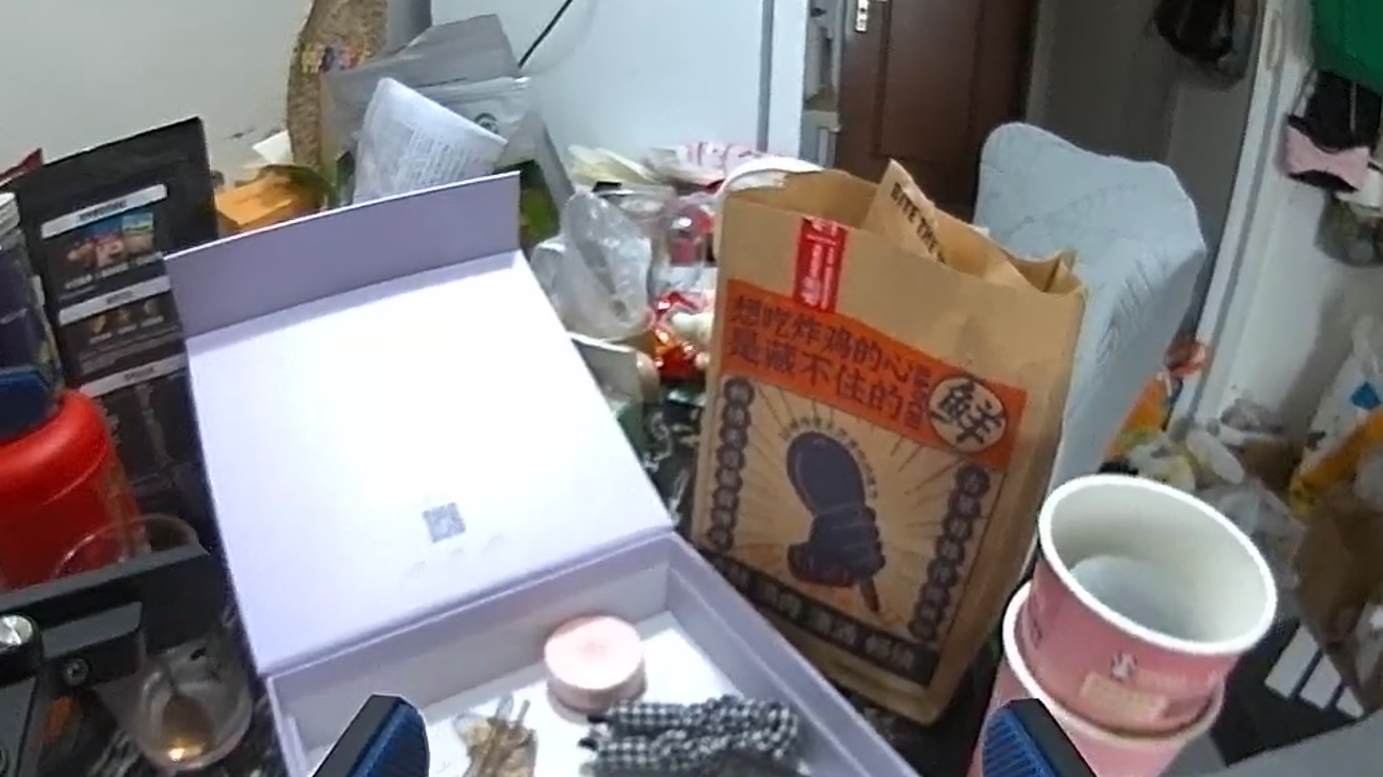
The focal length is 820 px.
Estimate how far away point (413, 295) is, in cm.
47.5
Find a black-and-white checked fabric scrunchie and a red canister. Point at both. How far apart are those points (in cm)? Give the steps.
Black-and-white checked fabric scrunchie: at (644, 744), depth ≈ 36.3 cm
Red canister: at (43, 490), depth ≈ 31.9 cm
Gap in the image plane ≈ 33.0 cm
Depth gap = 36.3 - 31.9 = 4.4 cm
Distance = sqrt(gap in the image plane^2 + depth gap^2) = sqrt(33.0^2 + 4.4^2) = 33.3 cm
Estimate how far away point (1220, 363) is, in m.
1.77
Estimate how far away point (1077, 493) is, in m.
0.27
